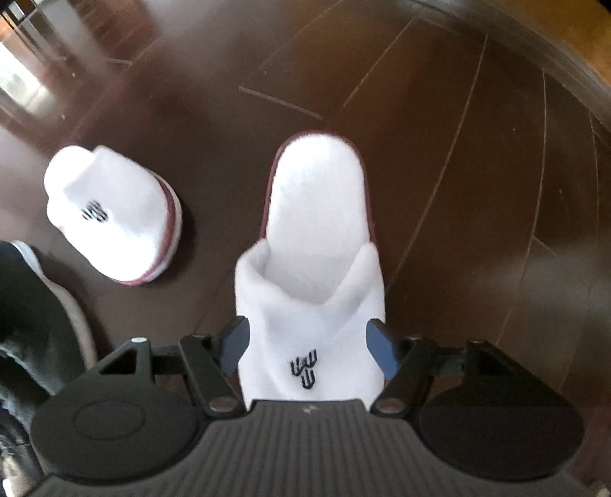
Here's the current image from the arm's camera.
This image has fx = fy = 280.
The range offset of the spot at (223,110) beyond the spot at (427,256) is 4 cm.
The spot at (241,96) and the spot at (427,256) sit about 24 cm from each other.
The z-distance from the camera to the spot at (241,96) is 26 cm.
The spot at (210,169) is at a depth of 25 cm.
